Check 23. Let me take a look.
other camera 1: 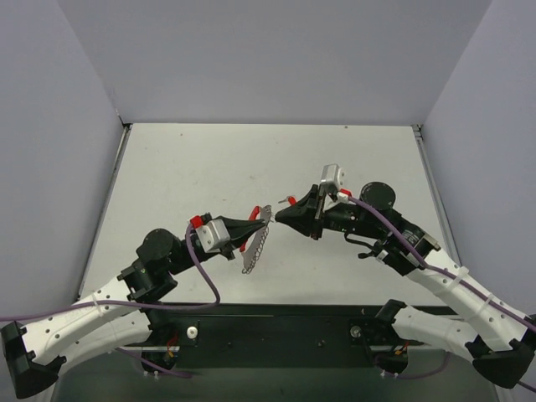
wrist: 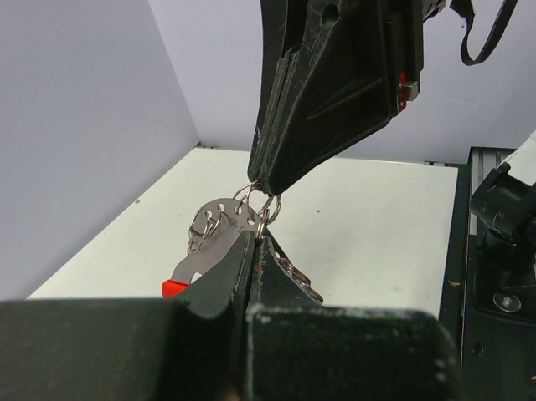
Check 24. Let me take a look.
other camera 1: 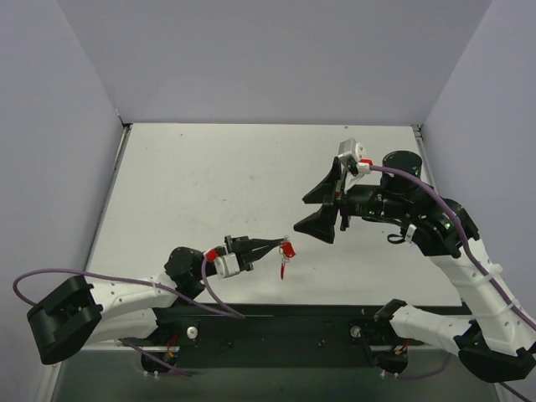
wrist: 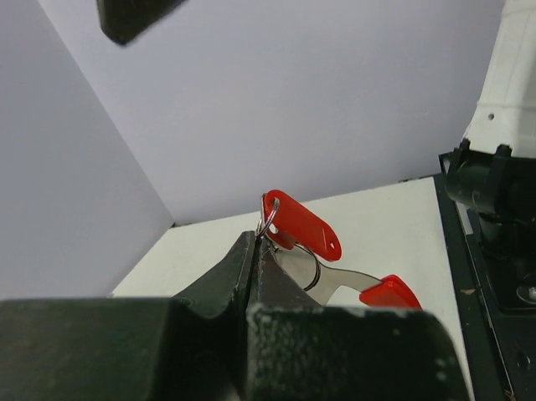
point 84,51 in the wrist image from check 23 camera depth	68cm
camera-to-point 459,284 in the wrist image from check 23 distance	47cm
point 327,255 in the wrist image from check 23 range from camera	56cm
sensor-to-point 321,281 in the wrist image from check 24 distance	15cm
